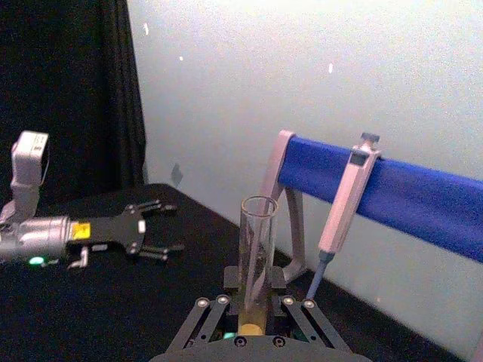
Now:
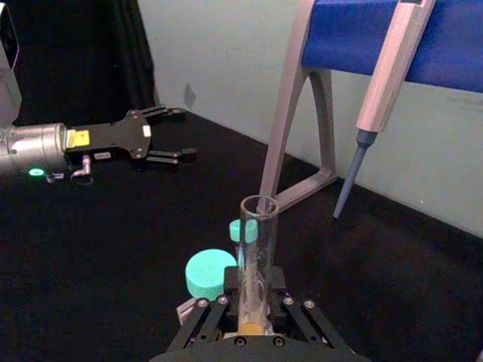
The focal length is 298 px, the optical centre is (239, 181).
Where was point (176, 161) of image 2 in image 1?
[165, 257]
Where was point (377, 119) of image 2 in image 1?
[335, 241]
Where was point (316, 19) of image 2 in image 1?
[290, 151]
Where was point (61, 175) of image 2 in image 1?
[55, 261]
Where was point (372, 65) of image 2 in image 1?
[332, 198]
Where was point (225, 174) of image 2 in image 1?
[205, 259]
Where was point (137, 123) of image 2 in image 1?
[134, 218]
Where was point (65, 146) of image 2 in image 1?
[67, 238]
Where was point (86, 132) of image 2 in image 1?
[88, 225]
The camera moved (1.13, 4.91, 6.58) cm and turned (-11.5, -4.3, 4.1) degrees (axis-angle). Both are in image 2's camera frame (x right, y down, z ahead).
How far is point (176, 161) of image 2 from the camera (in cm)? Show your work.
Same point in image 1: (165, 257)
Lens distortion: small
With the camera's turn undone = (165, 257) rotated by (11.5, 4.3, -4.1) degrees = (194, 199)
Parallax in y = 199 - 161 = 38 px
Pixels from centre = 199 - 181 = 18 px
Depth = (focal length · move down - pixels from centre · move ahead) / parallax = (298 · 4.91 - 18 · 6.58) / 38 = (1463.18 - 118.44) / 38 = 1344.74 / 38 = 35.4 cm
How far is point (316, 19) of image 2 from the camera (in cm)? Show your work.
Same point in image 1: (290, 151)
Lens distortion: small
With the camera's turn undone = (290, 151) rotated by (11.5, 4.3, -4.1) degrees = (312, 83)
Parallax in y = 83 - 19 = 64 px
Pixels from centre = 83 - 181 = -98 px
Depth = (focal length · move down - pixels from centre · move ahead) / parallax = (298 · 4.91 - (-98) · 6.58) / 64 = (1463.18 - (-644.84)) / 64 = 2108.02 / 64 = 32.9 cm
